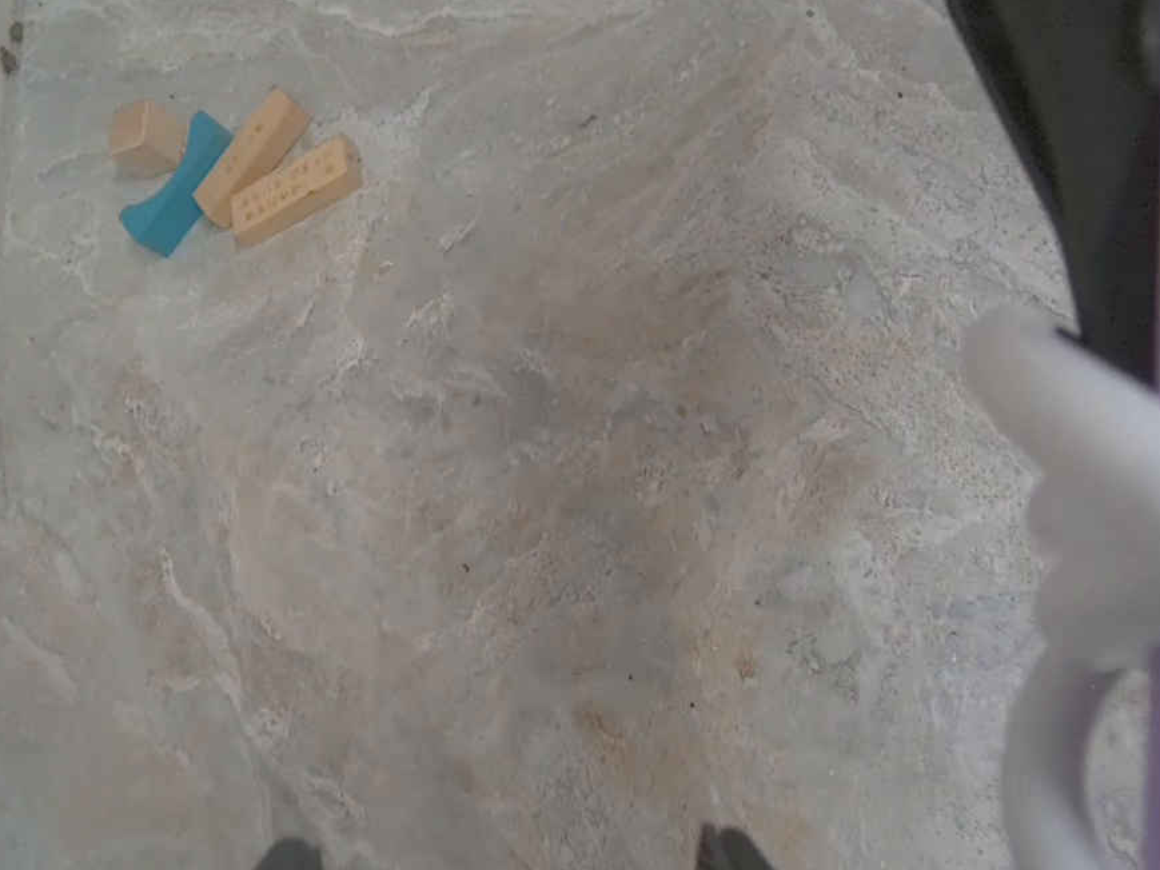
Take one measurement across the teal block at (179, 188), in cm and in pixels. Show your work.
True size ≈ 7.5 cm
Edge pixels: (140, 241), (225, 128)
Size in the image = √((225 − 140)² + (241 − 128)²) = 141 px
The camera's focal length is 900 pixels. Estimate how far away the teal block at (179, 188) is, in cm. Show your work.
Depth = focal length × true size ÷ size in the image = 900 × 7.5 ÷ 141 = 47.9 cm
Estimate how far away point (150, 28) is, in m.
0.583
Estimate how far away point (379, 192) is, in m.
0.458
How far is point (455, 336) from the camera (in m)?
0.413
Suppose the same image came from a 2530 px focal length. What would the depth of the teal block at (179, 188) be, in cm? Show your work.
Depth = focal length × true size ÷ size in the image = 2530 × 7.5 ÷ 141 = 134.6 cm
